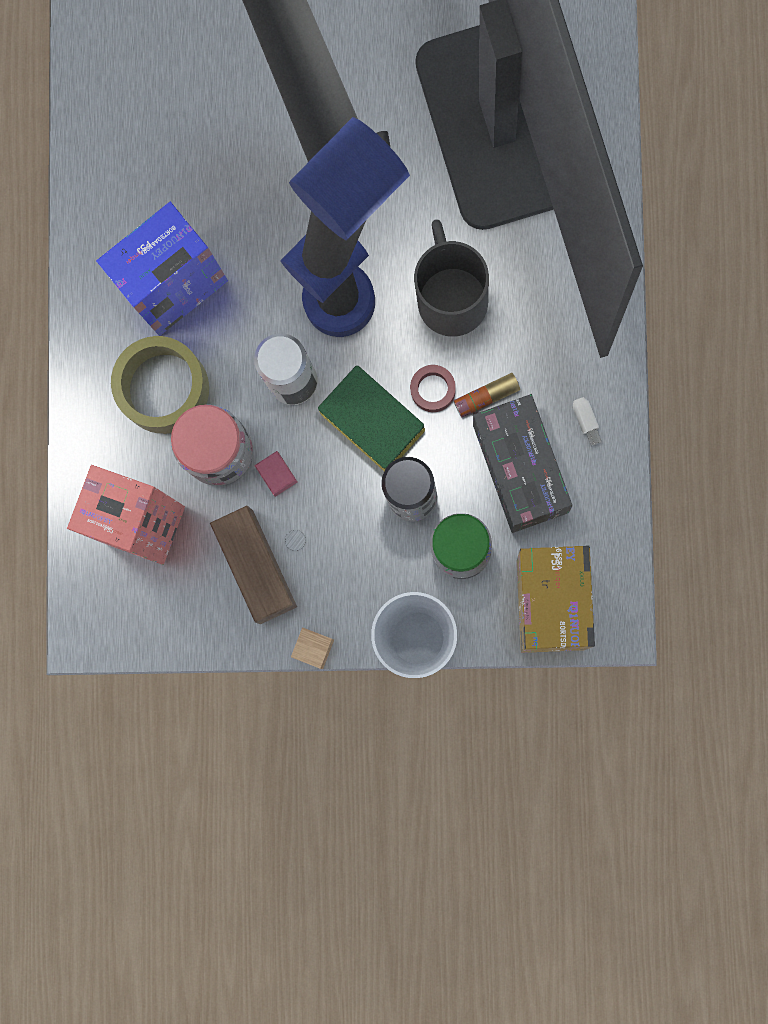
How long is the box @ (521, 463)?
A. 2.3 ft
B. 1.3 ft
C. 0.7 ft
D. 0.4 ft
D
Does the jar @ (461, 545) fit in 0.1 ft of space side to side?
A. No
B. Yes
A
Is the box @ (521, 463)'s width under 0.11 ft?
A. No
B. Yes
A
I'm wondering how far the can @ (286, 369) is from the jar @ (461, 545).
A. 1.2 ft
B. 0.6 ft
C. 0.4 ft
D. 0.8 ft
D
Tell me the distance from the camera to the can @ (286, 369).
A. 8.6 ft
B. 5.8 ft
B
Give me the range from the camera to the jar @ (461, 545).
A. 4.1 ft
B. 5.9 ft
B
